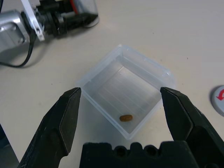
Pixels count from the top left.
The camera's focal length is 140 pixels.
Ranking pixel (x=19, y=18) and the single brown pill near (x=126, y=118) by distance from the camera, which comes out farther?
Pixel (x=19, y=18) lies farther out.
What's the depth to pixel (x=154, y=100) (m)?
It's roughly 0.228 m from the lens.
Distance of the single brown pill near (x=126, y=118) relative to the box near (x=122, y=87) (m)?
Close to 0.063 m.
Along the optical axis, what's the offset from pixel (x=139, y=91) to pixel (x=81, y=6) (m)?
I'd say 0.062 m.
Could you estimate how far the loose flat grey cap near (x=220, y=99) is from the camera (m)?
Roughly 0.201 m from the viewpoint.
delta depth pixel (x=65, y=75) vs the box near (x=122, y=87) (m)?
Roughly 0.042 m farther from the camera.
How far apart are pixel (x=210, y=124) and the loose flat grey cap near (x=220, y=99) in real space, point to point (m)?
It comes to 0.163 m.
Depth estimate for pixel (x=210, y=124), please. Answer in m.
0.076 m.
